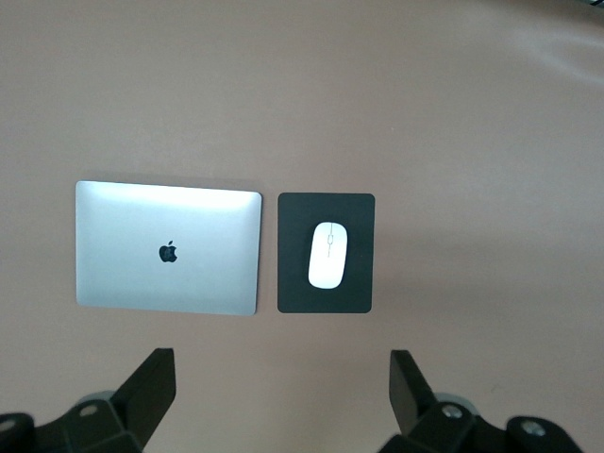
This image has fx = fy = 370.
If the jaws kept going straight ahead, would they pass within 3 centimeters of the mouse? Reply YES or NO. NO
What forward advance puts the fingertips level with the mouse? 44.1 centimeters more.
